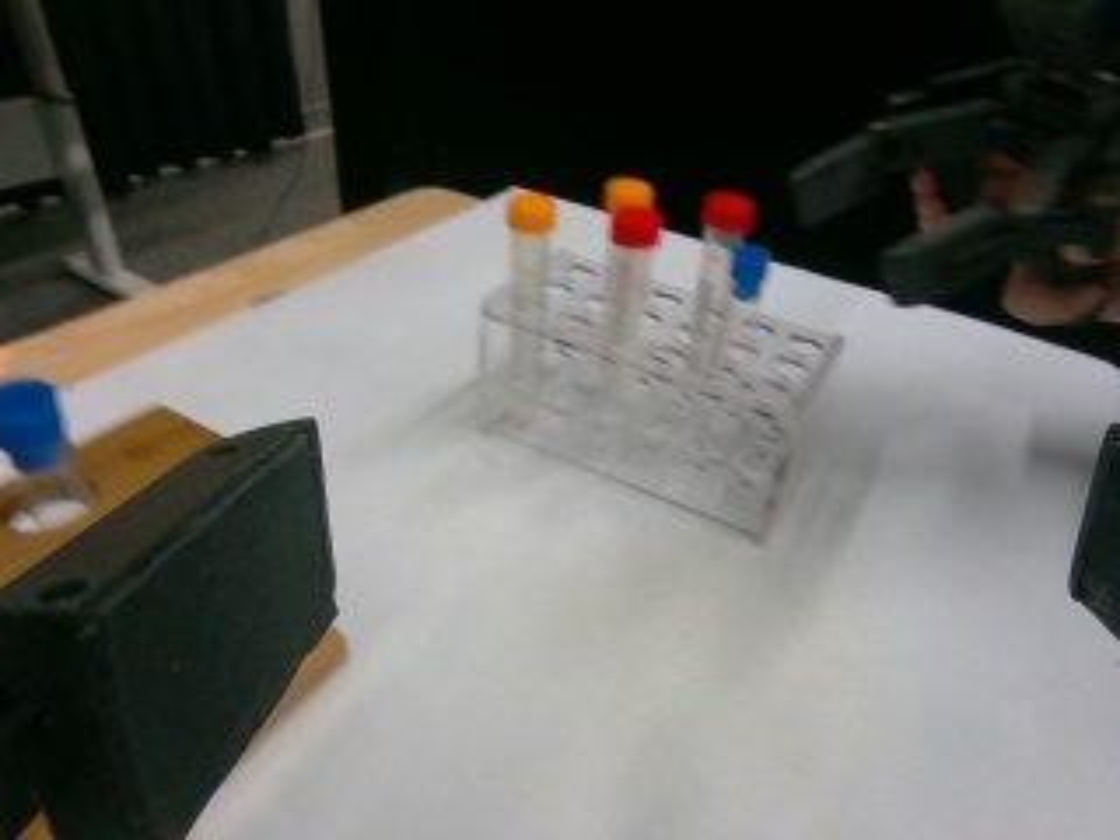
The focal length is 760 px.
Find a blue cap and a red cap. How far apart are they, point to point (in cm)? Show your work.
Blue cap: at (19, 411), depth ≈ 18.0 cm
Red cap: at (729, 211), depth ≈ 33.2 cm
Gap across the image ≈ 20.9 cm
Depth gap = 33.2 - 18.0 = 15.2 cm
Distance = sqrt(gap across the image^2 + depth gap^2) = sqrt(20.9^2 + 15.2^2) = 25.8 cm
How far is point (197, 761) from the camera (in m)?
0.065
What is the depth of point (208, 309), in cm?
49.4
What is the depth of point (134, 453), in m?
0.224
